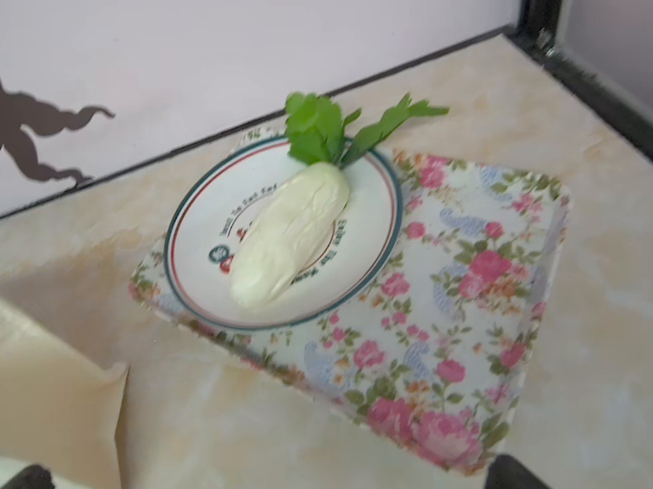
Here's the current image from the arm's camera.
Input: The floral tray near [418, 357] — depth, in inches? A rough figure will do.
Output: 11 inches
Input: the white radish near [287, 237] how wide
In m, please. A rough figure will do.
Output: 0.05 metres
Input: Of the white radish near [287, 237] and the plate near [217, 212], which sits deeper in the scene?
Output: the plate
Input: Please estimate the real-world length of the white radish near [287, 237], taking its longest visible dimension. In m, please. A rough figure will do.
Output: 0.13 metres
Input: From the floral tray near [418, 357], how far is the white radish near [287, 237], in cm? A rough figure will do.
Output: 11 centimetres
